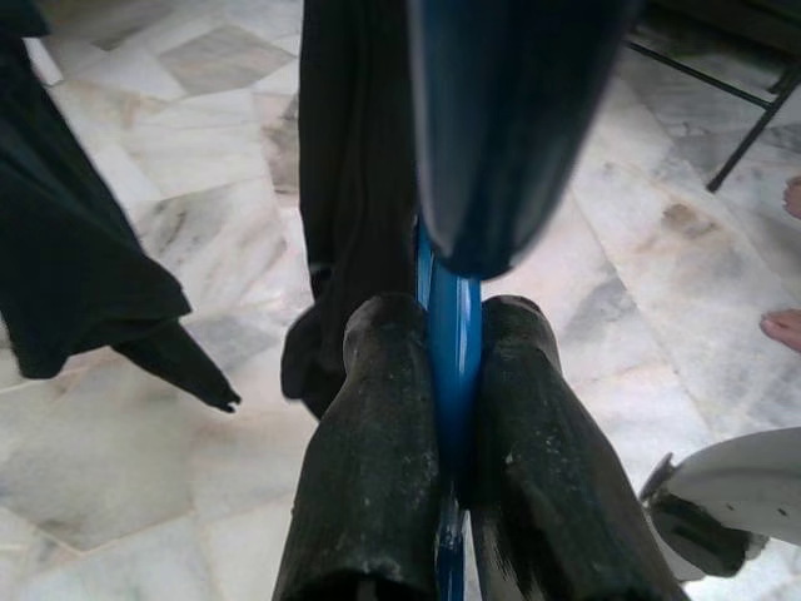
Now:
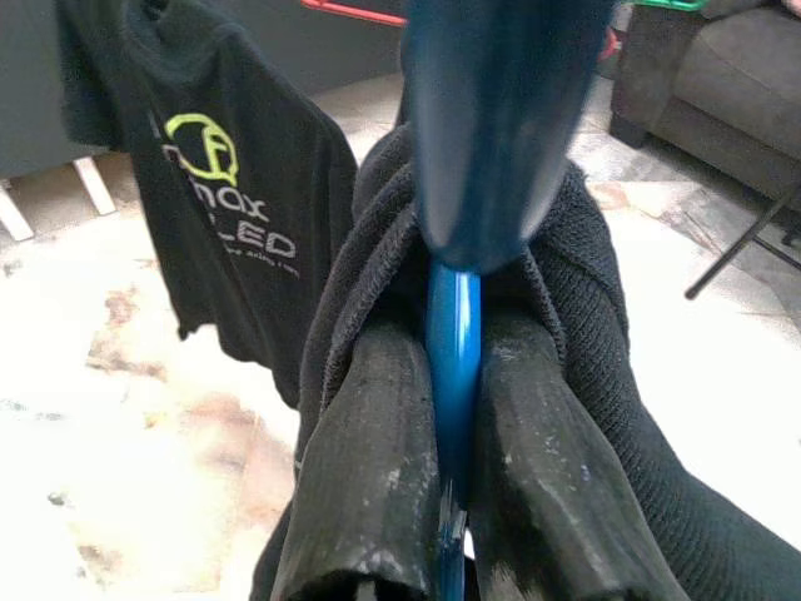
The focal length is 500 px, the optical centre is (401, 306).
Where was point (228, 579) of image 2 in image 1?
[200, 496]
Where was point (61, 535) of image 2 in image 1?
[13, 520]
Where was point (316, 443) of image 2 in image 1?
on the gripper
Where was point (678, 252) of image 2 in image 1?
hidden
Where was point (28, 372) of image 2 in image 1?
out of view
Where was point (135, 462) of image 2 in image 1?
[62, 430]
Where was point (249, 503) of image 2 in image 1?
[195, 427]
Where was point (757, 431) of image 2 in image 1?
[632, 214]
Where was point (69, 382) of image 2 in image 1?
out of view
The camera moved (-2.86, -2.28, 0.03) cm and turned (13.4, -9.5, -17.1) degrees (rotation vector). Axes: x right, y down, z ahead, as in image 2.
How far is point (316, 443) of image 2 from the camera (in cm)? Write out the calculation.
Same point in image 1: it moves with the camera, so can't triangulate
Depth: about 6.3 cm
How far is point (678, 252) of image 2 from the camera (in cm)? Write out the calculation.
Same point in image 1: hidden, so can't triangulate
Depth: about 124.2 cm
